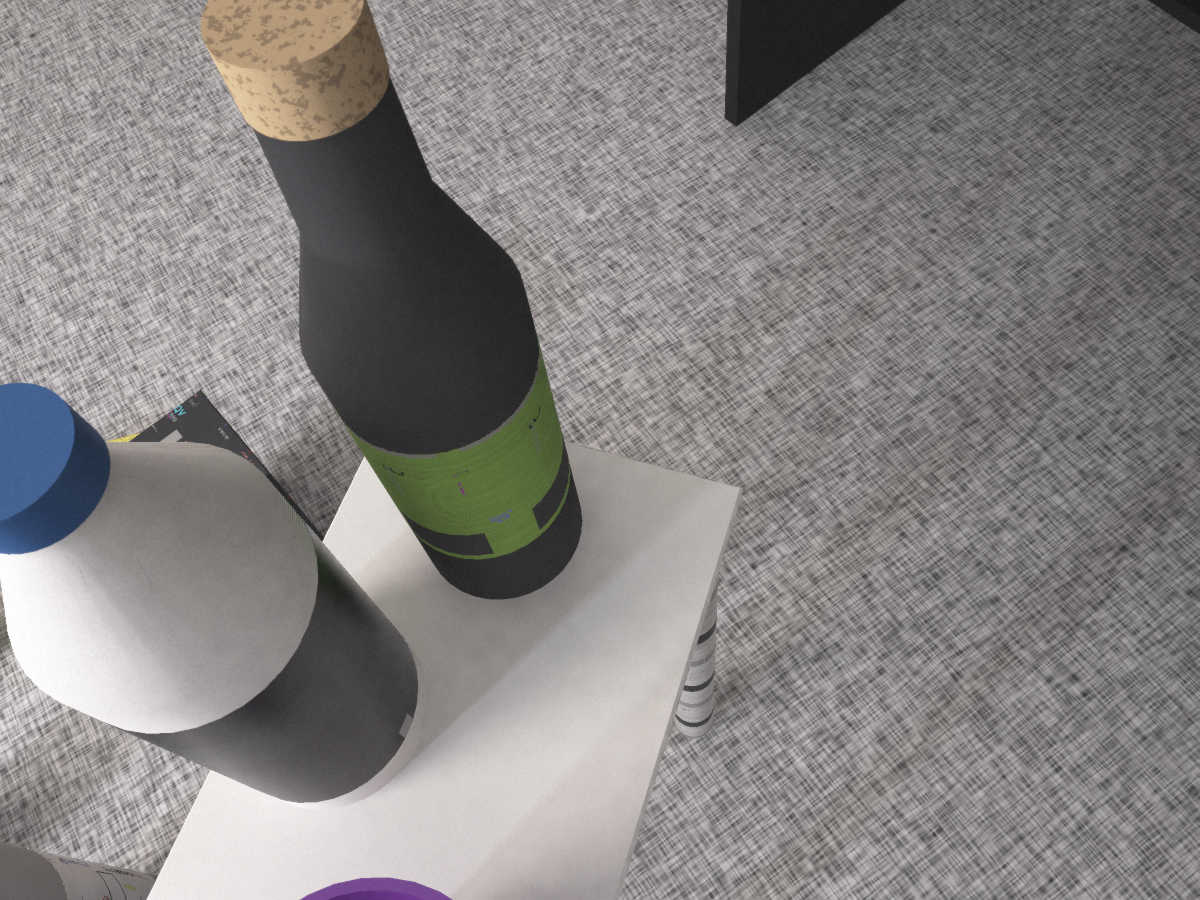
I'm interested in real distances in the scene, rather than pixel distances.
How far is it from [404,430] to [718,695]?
0.43m

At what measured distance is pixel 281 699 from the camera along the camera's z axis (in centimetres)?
25.3

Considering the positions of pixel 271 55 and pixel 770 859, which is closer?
pixel 271 55

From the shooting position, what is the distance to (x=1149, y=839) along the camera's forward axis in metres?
0.58

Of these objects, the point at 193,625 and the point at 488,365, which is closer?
the point at 193,625

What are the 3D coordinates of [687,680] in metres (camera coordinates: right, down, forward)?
(0.044, 0.116, 0.513)

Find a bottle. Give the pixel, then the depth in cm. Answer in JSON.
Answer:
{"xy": [196, 610], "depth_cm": 21.8}

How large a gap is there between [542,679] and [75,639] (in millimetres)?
176

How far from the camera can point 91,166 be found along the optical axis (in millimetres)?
910

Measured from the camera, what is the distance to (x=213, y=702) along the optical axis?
233 mm

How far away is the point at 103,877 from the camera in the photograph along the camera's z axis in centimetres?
52.0

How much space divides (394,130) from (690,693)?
39.3cm

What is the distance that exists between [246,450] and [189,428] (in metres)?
0.04

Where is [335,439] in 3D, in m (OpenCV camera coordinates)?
(-0.196, -0.008, 0.754)

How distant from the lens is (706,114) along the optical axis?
0.87 meters

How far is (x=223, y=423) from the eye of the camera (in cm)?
62.4

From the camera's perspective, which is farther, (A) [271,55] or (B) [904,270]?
(B) [904,270]

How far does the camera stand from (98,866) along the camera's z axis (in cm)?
53.0
